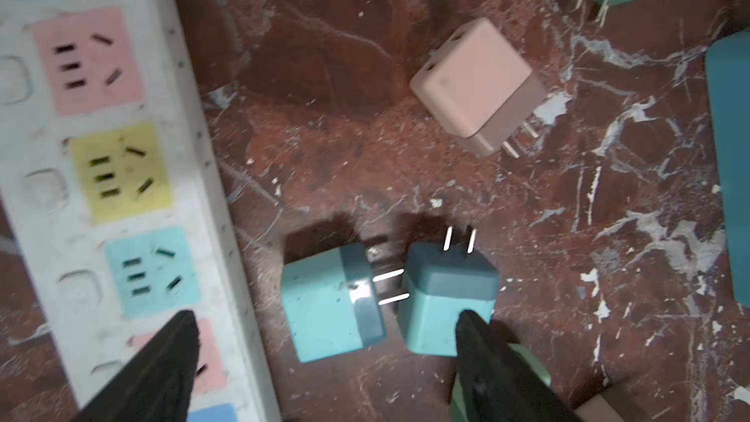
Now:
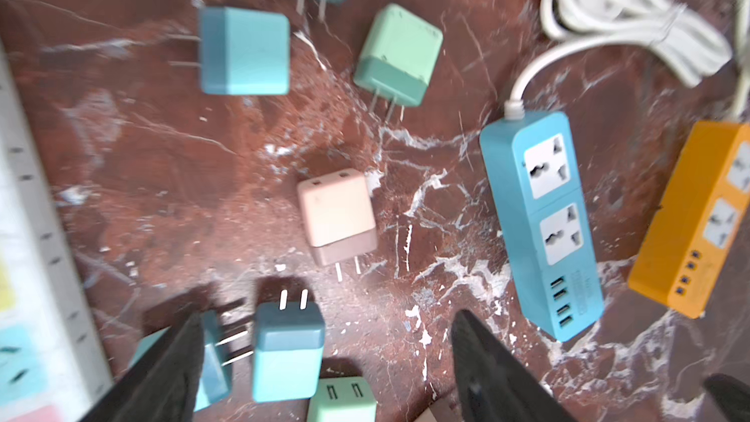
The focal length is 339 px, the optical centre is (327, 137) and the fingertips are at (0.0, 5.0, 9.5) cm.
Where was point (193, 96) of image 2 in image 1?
out of view
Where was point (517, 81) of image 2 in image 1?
out of view
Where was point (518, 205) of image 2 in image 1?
out of view
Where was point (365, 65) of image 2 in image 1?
out of view
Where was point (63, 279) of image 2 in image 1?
[213, 185]
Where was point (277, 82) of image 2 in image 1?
out of view
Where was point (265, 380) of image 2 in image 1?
[426, 328]
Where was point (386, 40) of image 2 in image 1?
out of view
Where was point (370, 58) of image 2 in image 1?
out of view
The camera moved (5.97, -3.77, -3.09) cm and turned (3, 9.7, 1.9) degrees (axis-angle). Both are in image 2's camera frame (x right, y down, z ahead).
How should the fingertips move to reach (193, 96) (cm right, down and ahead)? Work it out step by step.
In image 1: out of view, so can't triangulate
Estimated depth ≈ 19.8 cm
Right of the camera ≈ -7.8 cm
Down from the camera ≈ -2.2 cm
Offset = (right, down, depth) - fingertips = (-7.8, -2.2, 19.8) - (0.0, 5.0, 9.5) = (-7.8, -7.2, 10.3) cm
Between the fingers? no
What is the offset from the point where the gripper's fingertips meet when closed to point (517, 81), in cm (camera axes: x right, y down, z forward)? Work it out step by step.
In image 1: out of view, so can't triangulate
Estimated depth ≈ 24.4 cm
Right of the camera ≈ 13.7 cm
Down from the camera ≈ -3.8 cm
Offset = (right, down, depth) - fingertips = (13.7, -3.8, 24.4) - (0.0, 5.0, 9.5) = (13.7, -8.8, 14.9) cm
Between the fingers? no
